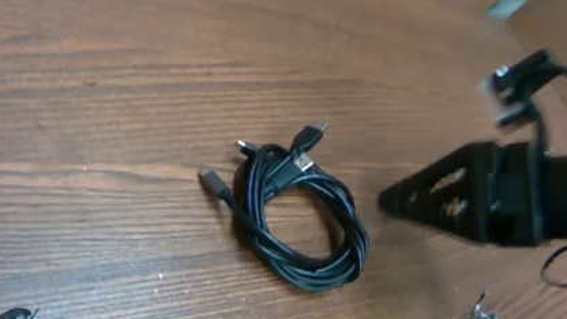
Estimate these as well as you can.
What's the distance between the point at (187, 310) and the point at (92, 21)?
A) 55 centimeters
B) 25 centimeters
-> B
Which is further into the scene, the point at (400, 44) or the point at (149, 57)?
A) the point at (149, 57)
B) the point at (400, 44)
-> B
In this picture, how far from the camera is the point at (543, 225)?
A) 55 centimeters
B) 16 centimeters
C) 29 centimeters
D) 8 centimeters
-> C
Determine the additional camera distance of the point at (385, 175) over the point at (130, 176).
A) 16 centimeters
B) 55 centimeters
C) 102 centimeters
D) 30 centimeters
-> A
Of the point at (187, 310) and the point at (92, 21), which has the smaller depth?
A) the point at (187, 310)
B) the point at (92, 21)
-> A
